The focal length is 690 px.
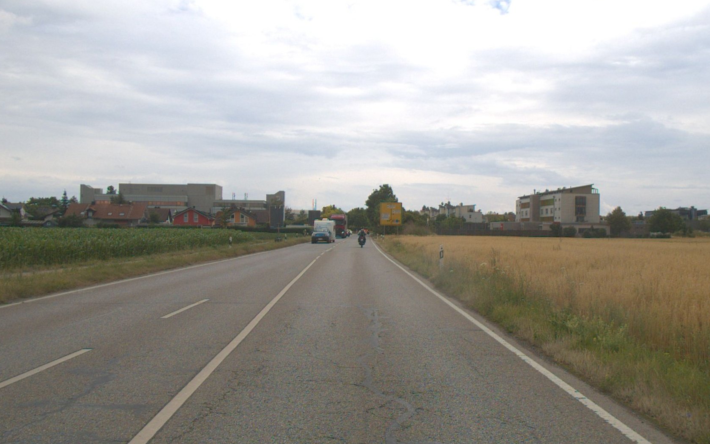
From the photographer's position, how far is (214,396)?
637 centimetres

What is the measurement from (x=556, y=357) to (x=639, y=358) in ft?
3.56

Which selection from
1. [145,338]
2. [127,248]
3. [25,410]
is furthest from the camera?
[127,248]

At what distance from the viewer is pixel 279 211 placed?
6498 cm

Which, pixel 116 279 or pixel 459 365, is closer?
pixel 459 365

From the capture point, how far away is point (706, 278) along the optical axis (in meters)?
10.8

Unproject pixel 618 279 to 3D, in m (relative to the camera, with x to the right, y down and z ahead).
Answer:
(4.64, 0.97, 12.04)

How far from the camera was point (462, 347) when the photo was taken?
922 cm

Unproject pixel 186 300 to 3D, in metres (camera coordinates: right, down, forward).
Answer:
(-3.57, 1.59, 14.63)

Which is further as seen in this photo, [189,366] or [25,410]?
[189,366]

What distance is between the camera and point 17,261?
2813 cm

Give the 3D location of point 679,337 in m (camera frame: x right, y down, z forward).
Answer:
(3.58, 1.21, 7.53)

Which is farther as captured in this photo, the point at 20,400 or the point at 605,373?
the point at 605,373

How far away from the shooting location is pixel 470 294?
15.9 meters

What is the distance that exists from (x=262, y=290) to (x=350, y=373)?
959cm

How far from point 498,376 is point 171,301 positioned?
9.07 metres

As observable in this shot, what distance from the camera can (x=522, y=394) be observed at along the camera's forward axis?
6.59m

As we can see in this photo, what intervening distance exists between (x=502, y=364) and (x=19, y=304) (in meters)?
10.5

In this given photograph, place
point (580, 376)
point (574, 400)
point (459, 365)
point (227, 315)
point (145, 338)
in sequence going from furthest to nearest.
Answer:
point (227, 315) > point (145, 338) > point (459, 365) > point (580, 376) > point (574, 400)

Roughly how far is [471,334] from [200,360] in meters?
4.30

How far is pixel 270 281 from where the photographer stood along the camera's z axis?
1997 cm

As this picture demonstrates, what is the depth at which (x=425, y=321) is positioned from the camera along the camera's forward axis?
466 inches

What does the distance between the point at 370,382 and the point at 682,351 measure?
365cm
